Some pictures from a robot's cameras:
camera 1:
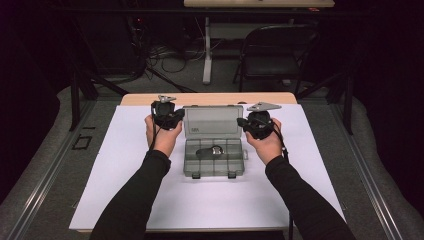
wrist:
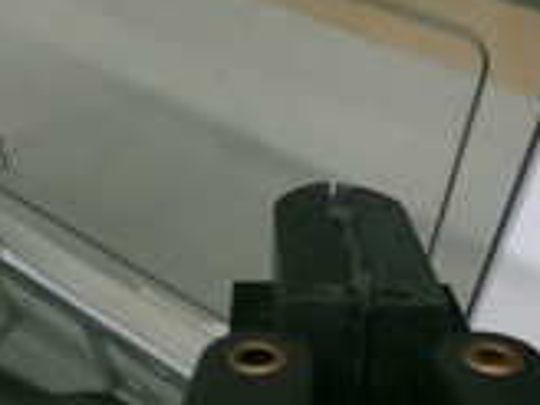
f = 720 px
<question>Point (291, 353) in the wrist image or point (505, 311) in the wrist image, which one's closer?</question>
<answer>That's point (291, 353) in the wrist image.</answer>
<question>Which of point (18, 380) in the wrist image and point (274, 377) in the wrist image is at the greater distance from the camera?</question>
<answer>Point (18, 380) in the wrist image.</answer>
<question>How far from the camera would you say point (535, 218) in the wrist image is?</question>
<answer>Approximately 283 millimeters.</answer>
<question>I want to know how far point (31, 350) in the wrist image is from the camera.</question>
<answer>Maybe 253 millimeters.</answer>
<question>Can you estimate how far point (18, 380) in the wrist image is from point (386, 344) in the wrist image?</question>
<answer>Looks like 188 millimeters.</answer>
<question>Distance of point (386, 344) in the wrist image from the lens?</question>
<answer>Looks like 79 millimeters.</answer>
